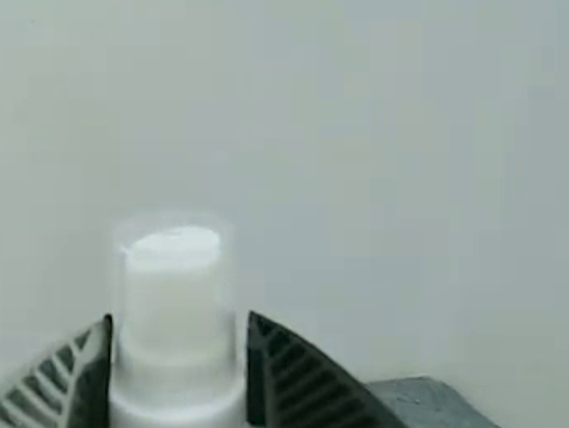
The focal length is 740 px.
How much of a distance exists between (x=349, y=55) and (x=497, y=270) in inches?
12.61

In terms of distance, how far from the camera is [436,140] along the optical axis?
31.19 inches

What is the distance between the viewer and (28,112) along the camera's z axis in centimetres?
51.8

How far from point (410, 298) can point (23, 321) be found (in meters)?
0.45

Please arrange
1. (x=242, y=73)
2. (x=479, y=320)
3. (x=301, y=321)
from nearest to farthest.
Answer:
(x=242, y=73), (x=301, y=321), (x=479, y=320)

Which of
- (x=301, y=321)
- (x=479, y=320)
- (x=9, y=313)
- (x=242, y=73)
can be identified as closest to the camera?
(x=9, y=313)

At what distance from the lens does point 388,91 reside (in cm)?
72.5

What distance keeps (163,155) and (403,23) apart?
0.27 m

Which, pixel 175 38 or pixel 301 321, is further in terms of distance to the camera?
pixel 301 321

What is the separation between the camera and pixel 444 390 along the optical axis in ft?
2.92

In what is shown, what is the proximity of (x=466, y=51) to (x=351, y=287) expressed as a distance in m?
0.27

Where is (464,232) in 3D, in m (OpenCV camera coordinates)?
(0.204, 0.021, 0.873)

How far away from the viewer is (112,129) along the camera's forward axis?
1.840 feet

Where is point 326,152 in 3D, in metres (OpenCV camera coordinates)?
(0.039, -0.058, 0.703)

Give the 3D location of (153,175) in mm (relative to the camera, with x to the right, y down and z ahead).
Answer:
(-106, -32, 596)

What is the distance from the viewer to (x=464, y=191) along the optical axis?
84.9 centimetres

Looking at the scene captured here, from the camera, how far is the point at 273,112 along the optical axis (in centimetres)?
65.1

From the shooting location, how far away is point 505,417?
839 millimetres

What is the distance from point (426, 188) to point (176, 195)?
306mm

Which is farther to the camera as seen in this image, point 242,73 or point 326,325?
point 326,325

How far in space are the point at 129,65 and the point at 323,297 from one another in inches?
12.95

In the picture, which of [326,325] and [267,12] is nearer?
[267,12]

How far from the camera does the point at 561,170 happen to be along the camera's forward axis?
79.5 cm
